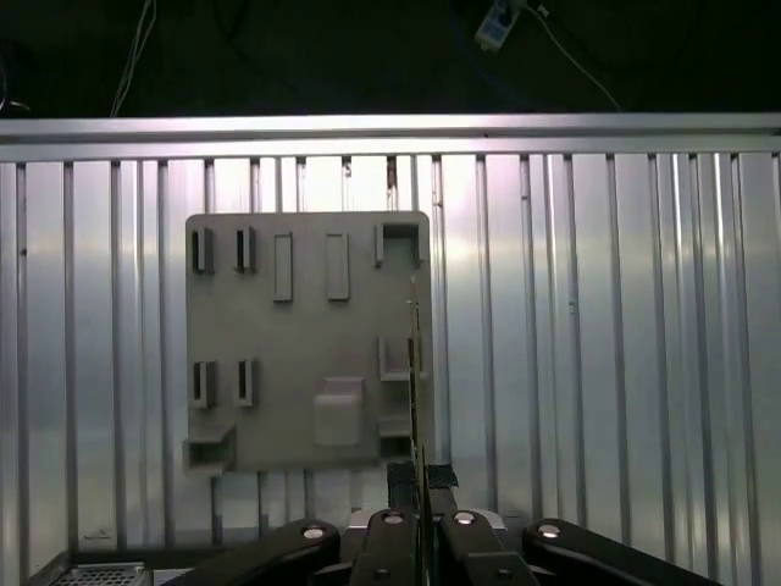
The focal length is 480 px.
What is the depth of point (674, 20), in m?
1.321
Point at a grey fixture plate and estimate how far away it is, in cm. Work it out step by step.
Position in the image: (299, 320)
Edge pixels: (306, 214), (309, 465)
Apparent size = √((309 - 306)² + (465 - 214)²) = 251 px
Real size ≈ 21.3 cm
Distance = focal length · real size / apparent size = 480 · 21.3 / 251 = 40.7 cm
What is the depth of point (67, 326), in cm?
40.7
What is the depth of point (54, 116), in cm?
122.4
